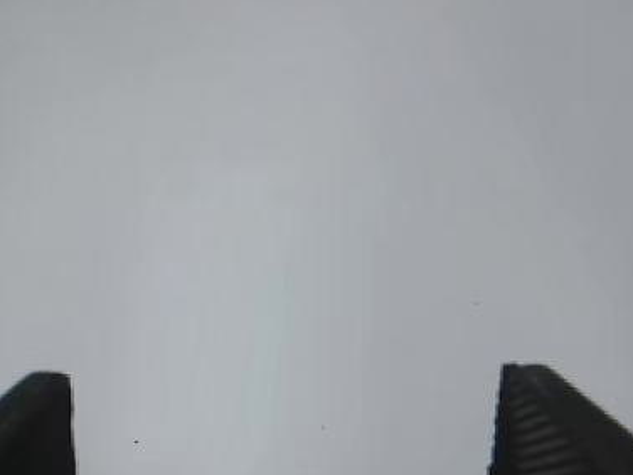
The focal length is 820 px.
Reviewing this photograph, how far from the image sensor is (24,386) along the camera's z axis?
10.8 centimetres

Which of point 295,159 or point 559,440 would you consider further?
point 295,159

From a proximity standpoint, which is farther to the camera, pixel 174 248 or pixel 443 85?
pixel 443 85

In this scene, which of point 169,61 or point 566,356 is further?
point 169,61

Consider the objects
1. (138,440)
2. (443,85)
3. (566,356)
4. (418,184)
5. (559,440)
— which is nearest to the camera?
(559,440)

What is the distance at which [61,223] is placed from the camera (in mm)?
435

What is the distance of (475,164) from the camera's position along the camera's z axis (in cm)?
47.2

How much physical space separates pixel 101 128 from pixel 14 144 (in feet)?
0.161

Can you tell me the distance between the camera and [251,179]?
1.505 ft

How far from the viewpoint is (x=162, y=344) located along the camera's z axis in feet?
1.290

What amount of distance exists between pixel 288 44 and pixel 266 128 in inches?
2.96

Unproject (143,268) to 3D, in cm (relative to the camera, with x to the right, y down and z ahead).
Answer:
(-8.8, 1.6, 42.0)

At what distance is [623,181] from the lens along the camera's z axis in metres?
0.469

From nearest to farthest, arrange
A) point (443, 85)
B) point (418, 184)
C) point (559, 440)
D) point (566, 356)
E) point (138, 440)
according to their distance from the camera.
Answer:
1. point (559, 440)
2. point (138, 440)
3. point (566, 356)
4. point (418, 184)
5. point (443, 85)

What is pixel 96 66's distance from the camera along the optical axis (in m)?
0.510

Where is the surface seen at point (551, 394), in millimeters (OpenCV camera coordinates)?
(30, 20, 106)

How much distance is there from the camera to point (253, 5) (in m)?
0.551

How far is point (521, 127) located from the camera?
1.613 feet

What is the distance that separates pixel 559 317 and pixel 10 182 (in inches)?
11.73

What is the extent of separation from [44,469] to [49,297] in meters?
0.318

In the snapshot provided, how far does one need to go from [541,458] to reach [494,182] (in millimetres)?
373

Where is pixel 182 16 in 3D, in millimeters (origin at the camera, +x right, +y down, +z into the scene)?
(-87, -144, 542)

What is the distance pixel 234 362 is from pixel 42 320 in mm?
96
